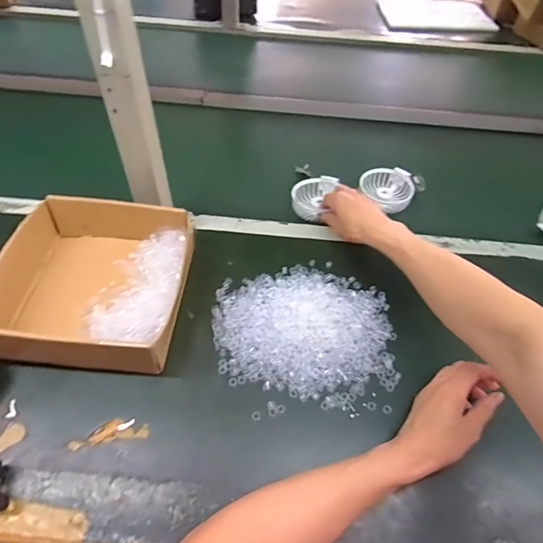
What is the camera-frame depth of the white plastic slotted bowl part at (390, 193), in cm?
71.6
